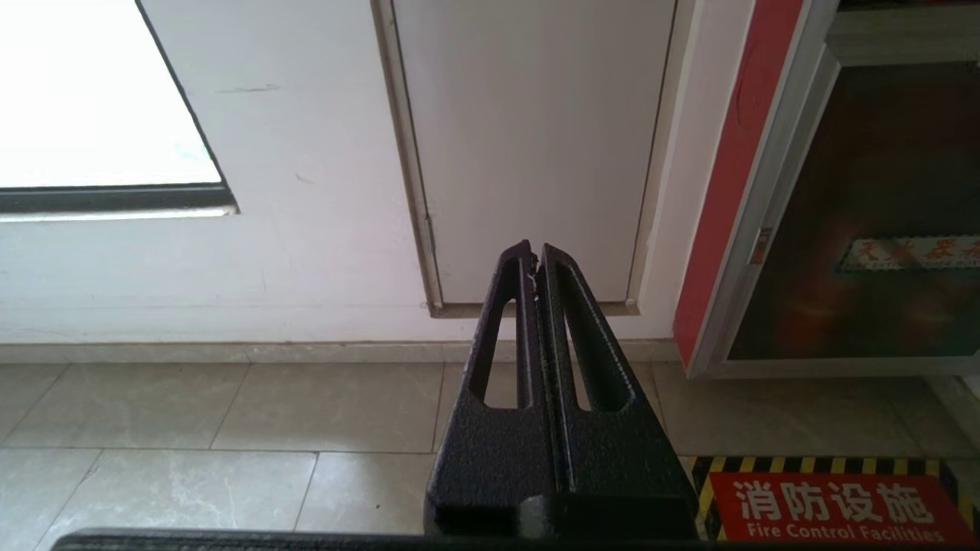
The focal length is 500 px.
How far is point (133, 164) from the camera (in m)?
1.196
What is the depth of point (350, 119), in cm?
100.7
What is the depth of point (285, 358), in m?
1.506
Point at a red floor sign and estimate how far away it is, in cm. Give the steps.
Location: (794, 507)
Edges: (717, 505), (957, 511)
Size in pixels = sqrt((957 - 717)^2 + (511 - 505)^2) = 240 px
Actual size ≈ 50.9 cm
Depth = focal length * actual size / size in pixels = 500 * 50.9 / 240 = 106.0 cm
